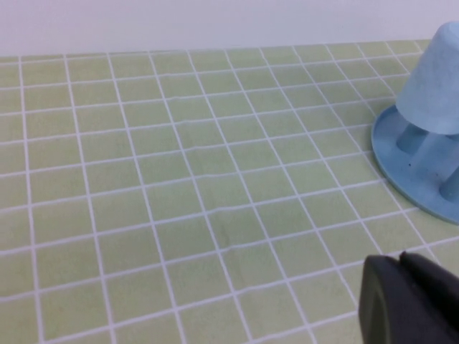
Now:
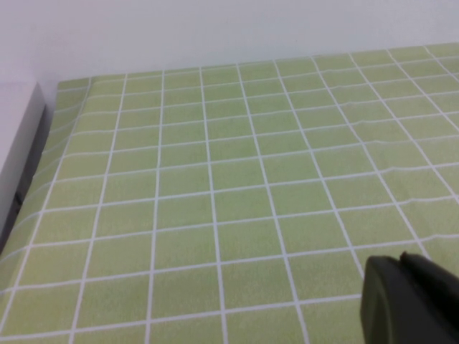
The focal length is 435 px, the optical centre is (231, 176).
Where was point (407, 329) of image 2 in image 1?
on the gripper
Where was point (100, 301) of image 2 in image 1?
out of view
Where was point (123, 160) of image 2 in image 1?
out of view
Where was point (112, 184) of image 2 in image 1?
out of view
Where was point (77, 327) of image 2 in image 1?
out of view
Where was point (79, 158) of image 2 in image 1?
out of view
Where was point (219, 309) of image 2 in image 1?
out of view
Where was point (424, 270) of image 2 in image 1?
on the gripper
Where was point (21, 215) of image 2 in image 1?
out of view
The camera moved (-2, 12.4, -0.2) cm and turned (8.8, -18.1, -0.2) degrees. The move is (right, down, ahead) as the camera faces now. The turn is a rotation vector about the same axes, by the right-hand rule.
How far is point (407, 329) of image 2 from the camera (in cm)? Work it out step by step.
In image 1: it moves with the camera, so can't triangulate
Estimated depth ~ 7.9 cm
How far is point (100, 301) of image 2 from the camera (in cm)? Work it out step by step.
In image 1: out of view, so can't triangulate
Estimated depth ~ 28.4 cm
